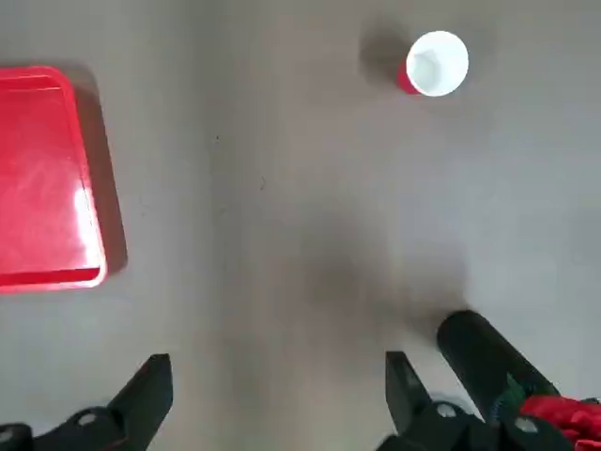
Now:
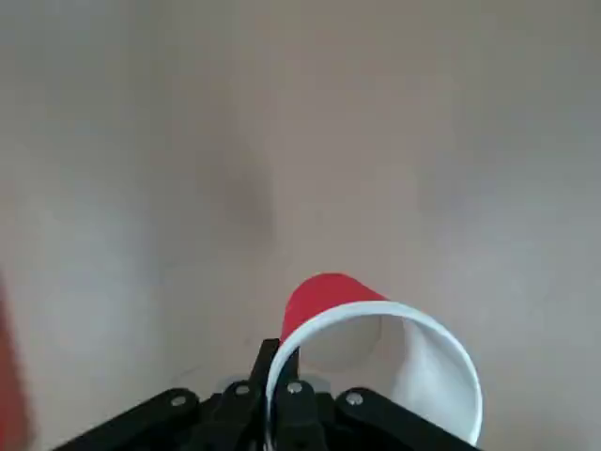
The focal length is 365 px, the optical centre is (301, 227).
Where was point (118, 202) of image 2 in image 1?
[176, 101]
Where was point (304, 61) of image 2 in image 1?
[288, 16]
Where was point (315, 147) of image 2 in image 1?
[295, 67]
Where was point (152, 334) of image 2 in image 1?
[195, 187]
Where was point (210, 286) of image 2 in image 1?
[232, 154]
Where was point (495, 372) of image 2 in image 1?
[404, 208]
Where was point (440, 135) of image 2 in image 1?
[366, 60]
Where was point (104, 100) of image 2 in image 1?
[170, 38]
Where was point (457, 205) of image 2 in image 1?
[377, 102]
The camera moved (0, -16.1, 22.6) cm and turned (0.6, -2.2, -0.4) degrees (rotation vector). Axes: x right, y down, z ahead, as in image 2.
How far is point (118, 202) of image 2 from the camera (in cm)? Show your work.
Same point in image 1: (176, 101)
Lens distortion: small
Without the rotation = (176, 101) rotated by (-0.6, 2.2, 0.4) degrees = (193, 106)
Disparity in y = 106 - 202 = -96 px
Pixels from centre = 106 - 227 = -121 px
Depth = (focal length · move down - pixels from centre · move ahead) / disparity = (365 · (-16.1) - (-121) · 22.6) / (-96) = (-5876.5 - (-2734.6)) / (-96) = -3141.9 / (-96) = 32.7 cm
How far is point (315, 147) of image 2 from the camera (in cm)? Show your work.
Same point in image 1: (295, 67)
Lens distortion: small
Without the rotation = (295, 67) rotated by (-0.6, 2.2, 0.4) degrees = (310, 72)
Disparity in y = 72 - 147 = -75 px
Pixels from centre = 72 - 227 = -155 px
Depth = (focal length · move down - pixels from centre · move ahead) / disparity = (365 · (-16.1) - (-155) · 22.6) / (-75) = (-5876.5 - (-3503)) / (-75) = -2373.5 / (-75) = 31.6 cm
